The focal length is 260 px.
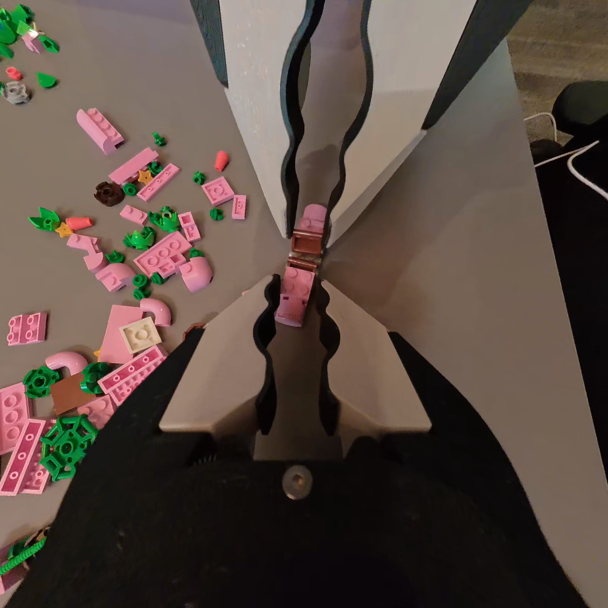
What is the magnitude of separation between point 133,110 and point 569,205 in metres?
0.324

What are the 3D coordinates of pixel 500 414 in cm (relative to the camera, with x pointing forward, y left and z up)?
(14.8, -11.1, -6.3)

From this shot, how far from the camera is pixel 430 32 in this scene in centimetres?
6.8

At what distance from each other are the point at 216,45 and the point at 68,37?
244 mm

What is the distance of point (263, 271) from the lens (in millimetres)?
163

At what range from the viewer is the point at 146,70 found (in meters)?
0.201

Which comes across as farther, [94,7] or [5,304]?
[94,7]

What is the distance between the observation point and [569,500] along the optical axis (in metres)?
0.138

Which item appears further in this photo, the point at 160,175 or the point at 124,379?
the point at 160,175

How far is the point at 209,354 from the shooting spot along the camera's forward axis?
8.4 centimetres

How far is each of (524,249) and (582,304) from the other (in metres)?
0.049

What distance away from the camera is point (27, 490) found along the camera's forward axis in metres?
0.120

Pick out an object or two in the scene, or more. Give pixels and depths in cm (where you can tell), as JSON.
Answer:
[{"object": "long pink assembly", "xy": [294, 290], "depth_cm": 14.0}, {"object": "white cable", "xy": [584, 180]}, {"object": "grey table", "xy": [412, 263], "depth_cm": 17.1}]

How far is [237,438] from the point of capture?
60 millimetres

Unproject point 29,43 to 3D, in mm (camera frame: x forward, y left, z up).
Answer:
(193, 204, 193)

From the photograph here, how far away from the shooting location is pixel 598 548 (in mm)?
132

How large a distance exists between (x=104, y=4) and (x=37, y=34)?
6.3 cm
